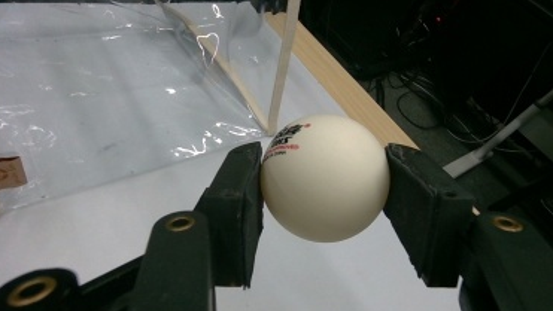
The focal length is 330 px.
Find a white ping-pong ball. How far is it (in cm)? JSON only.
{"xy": [325, 176], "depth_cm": 8.5}
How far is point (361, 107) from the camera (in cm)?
48.6
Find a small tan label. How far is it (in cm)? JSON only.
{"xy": [2, 168], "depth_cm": 20.5}
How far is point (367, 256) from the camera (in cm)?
31.0
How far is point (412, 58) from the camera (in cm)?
186.3
